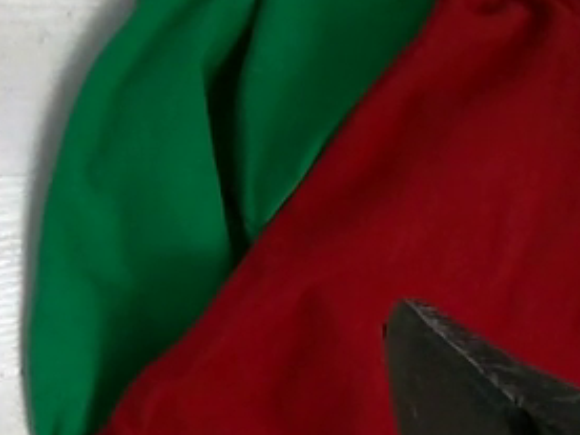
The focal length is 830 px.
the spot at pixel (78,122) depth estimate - 233 mm.
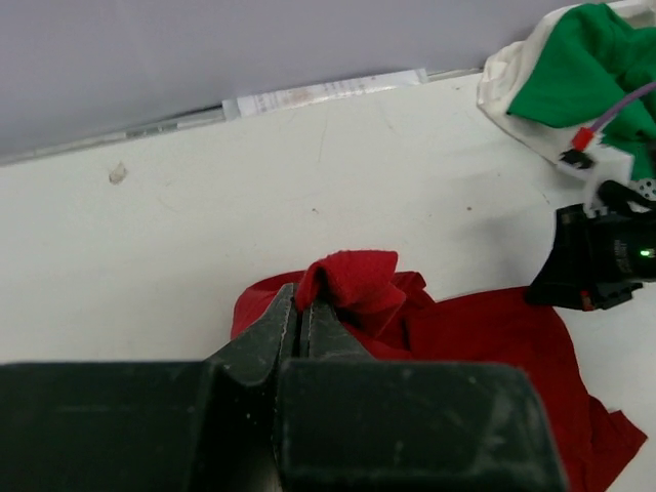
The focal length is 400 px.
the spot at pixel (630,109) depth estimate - 460 mm.
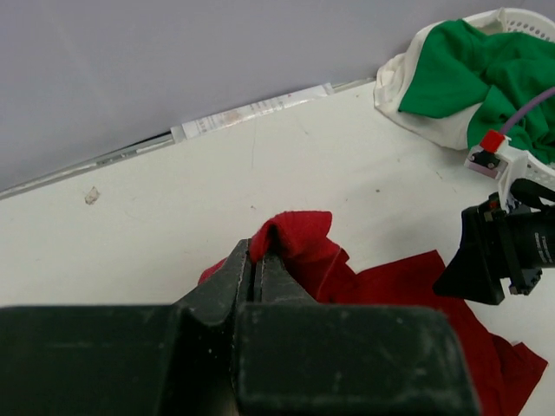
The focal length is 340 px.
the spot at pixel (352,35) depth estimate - 597 mm.
